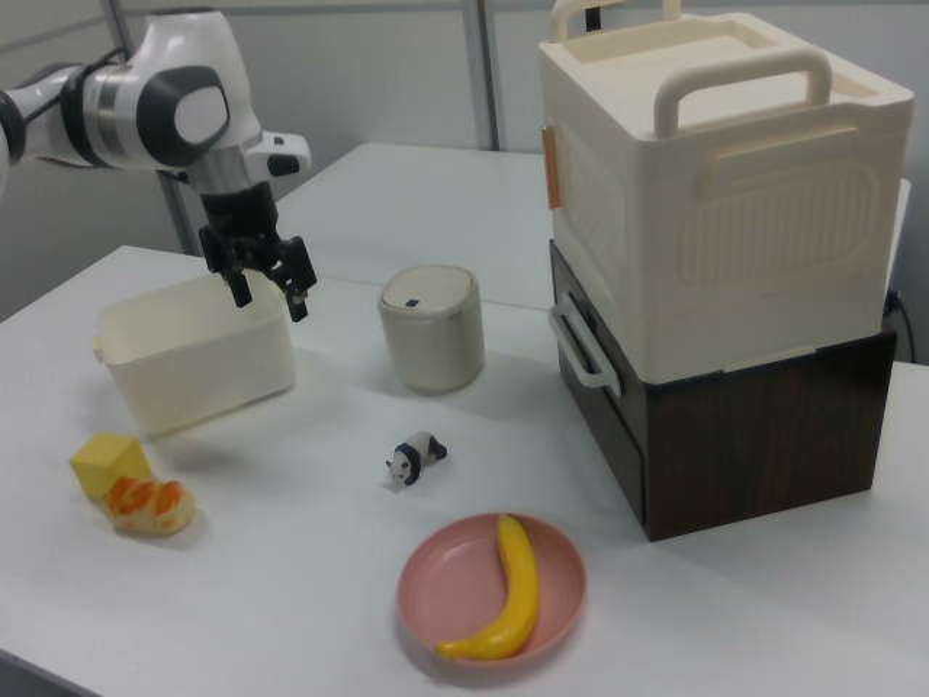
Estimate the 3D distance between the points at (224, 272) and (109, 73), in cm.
28.5
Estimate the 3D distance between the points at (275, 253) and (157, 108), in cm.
22.7
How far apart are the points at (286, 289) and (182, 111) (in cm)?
24.5
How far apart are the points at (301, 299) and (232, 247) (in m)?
0.095
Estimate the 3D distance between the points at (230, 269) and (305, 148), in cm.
17.9
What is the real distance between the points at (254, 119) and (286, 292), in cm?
19.0
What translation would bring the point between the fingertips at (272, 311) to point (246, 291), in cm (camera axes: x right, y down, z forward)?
-3.5, -2.5, 1.8
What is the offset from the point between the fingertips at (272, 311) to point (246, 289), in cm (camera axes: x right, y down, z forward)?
-3.5, -2.7, 1.7
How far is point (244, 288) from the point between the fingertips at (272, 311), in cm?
4.9
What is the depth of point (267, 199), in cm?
95.7
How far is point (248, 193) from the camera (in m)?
0.940
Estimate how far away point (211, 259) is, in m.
1.038
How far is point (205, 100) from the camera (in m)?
0.824
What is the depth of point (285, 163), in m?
0.926
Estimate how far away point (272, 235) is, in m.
0.971
